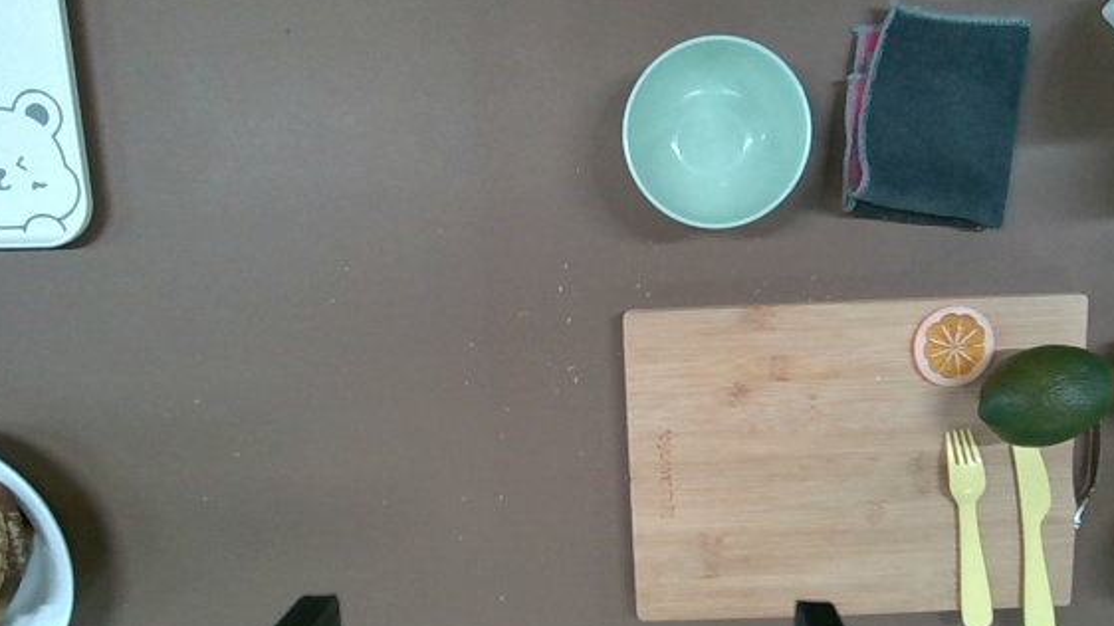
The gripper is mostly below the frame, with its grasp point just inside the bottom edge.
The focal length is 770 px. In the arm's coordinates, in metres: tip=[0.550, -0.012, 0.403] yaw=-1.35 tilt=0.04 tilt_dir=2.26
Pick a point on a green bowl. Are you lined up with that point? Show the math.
Green bowl: pixel (714, 133)
Where the gripper would land: (625, 349)
Gap right in the image ≈ 0.064 m
Gap up in the image ≈ 0.150 m
Image right, in the arm's axes = (cos(yaw), sin(yaw)) = (cos(-1.35), sin(-1.35)) = (0.219, -0.976)
Image up, in the arm's axes = (-sin(yaw), cos(yaw)) = (0.976, 0.219)
Move = gap right × image right + gap up × image up = 0.064 × (0.219, -0.976) + 0.150 × (0.976, 0.219) = (0.160, -0.030) m
Goal = tip + move = (0.550, -0.012) + (0.160, -0.030) = (0.710, -0.042) m
Length of the move = √(0.160² + (-0.030)²) = 0.163 m
Lined up (within 0.02 m)? 0.163 ≥ 0.02, so no
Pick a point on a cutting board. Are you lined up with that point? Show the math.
Cutting board: pixel (789, 466)
Where the gripper would land: (625, 349)
Gap right in the image ≈ 0.120 m
Gap up in the image ≈ -0.088 m
Image right, in the arm's axes = (cos(yaw), sin(yaw)) = (cos(-1.35), sin(-1.35)) = (0.219, -0.976)
Image up, in the arm's axes = (-sin(yaw), cos(yaw)) = (0.976, 0.219)
Move = gap right × image right + gap up × image up = 0.120 × (0.219, -0.976) + (-0.088) × (0.976, 0.219) = (-0.060, -0.136) m
Goal = tip + move = (0.550, -0.012) + (-0.060, -0.136) = (0.490, -0.148) m
Length of the move = √((-0.060)² + (-0.136)²) = 0.149 m
Lined up (within 0.02 m)? 0.149 ≥ 0.02, so no
